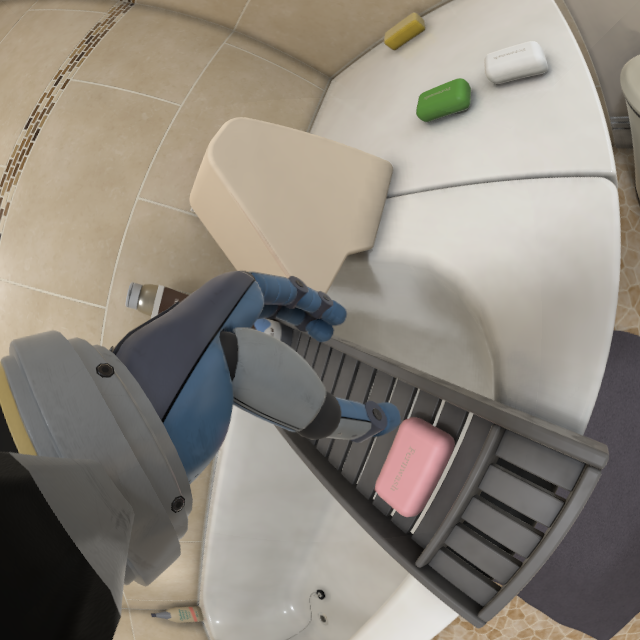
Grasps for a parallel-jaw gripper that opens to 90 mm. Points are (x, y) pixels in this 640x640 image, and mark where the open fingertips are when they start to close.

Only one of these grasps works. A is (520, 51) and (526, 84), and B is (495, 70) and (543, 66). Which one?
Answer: A

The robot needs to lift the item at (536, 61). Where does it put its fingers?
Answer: [[487, 82], [553, 67]]

